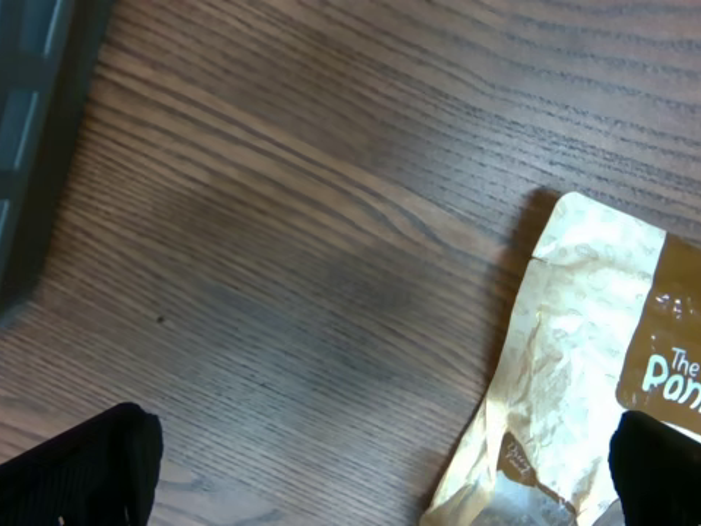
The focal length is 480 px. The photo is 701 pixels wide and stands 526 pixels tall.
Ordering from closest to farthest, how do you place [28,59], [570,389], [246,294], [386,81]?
1. [28,59]
2. [570,389]
3. [386,81]
4. [246,294]

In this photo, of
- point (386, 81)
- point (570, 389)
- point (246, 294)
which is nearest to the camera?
point (570, 389)

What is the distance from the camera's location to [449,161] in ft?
0.627

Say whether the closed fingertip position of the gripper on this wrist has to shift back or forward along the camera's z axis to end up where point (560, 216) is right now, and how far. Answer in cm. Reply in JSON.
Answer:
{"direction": "forward", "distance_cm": 7.5}

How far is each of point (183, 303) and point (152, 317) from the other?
0.016m

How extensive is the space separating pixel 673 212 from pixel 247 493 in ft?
0.752

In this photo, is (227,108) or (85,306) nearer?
(227,108)

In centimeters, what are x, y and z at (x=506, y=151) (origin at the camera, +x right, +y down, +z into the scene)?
(6.3, -4.5, 18.8)

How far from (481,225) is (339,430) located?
4.43 inches

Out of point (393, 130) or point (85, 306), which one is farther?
point (85, 306)

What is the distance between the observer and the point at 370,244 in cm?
20.1

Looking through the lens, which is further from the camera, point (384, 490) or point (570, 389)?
point (384, 490)

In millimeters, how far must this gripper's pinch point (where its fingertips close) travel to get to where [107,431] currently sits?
49

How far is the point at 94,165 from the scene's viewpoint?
204 millimetres

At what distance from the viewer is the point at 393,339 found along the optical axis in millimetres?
208

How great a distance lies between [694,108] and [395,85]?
11.9cm

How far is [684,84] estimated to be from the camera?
177 millimetres

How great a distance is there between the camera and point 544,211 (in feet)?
0.629

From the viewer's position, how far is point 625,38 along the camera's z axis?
17.6cm

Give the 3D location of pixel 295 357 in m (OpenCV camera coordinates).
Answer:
(-0.024, 0.042, 0.214)

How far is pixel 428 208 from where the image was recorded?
7.70 inches

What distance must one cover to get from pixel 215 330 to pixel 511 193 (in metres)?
0.141

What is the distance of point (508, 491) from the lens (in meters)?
0.202

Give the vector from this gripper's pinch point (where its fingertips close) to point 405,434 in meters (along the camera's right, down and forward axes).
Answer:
(0.020, 0.045, 0.122)

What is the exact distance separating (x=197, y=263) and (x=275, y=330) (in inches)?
1.74

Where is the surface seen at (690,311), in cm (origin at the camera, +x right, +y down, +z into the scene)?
(12.6, 1.8, 16.8)

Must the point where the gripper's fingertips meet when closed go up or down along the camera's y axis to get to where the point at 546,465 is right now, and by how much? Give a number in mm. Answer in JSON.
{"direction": "down", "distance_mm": 44}
